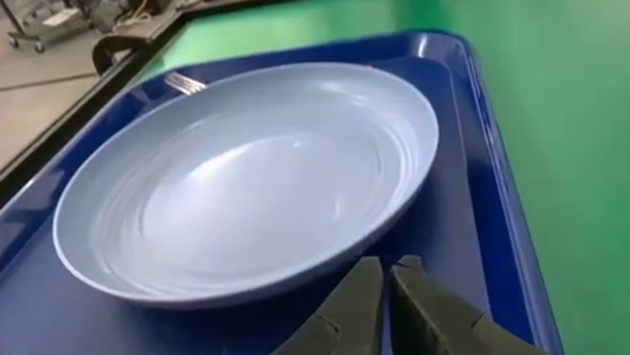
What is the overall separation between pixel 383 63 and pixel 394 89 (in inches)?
4.35

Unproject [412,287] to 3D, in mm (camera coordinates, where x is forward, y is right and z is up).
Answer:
(85, 19, -21)

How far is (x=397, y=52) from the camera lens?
1.382 feet

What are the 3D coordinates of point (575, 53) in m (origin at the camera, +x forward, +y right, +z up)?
(0.345, 0.206, 0.098)

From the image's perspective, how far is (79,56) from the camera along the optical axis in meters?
3.25

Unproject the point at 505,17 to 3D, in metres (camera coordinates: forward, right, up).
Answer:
(0.417, 0.179, 0.150)

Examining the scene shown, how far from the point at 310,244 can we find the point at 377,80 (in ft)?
0.49

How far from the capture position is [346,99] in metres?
0.35

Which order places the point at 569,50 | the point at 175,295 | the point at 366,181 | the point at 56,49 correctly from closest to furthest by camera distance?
the point at 175,295, the point at 366,181, the point at 569,50, the point at 56,49

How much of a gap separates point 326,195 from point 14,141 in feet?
9.03

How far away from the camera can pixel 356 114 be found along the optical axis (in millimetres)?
336

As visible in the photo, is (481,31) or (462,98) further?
(481,31)

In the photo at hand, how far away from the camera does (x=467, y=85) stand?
0.33 meters

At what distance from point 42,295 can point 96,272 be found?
0.07 m

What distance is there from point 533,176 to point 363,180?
0.334 feet

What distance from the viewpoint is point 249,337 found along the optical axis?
0.22 m

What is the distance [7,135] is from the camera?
256.3cm

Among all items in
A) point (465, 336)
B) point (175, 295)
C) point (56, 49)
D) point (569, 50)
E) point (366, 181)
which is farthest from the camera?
point (56, 49)

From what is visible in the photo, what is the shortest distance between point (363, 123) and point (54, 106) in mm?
2858

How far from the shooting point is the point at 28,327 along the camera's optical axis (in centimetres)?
25.9

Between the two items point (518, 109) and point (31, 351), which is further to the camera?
point (518, 109)

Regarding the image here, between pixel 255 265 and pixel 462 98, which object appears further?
pixel 462 98

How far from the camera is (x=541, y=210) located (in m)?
0.24
